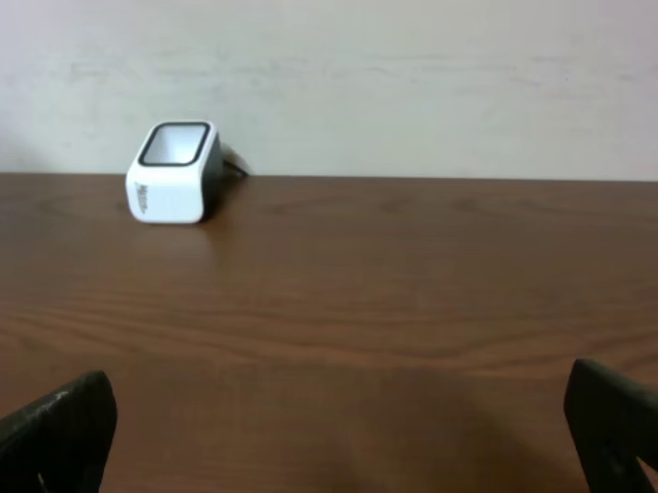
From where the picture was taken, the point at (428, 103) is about 0.554 m away.
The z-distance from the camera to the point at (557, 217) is 0.495 m.
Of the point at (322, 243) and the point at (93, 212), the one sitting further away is the point at (93, 212).
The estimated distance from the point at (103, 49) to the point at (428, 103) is 0.416 m.
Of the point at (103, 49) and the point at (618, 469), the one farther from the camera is the point at (103, 49).
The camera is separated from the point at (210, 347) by 0.340 m.
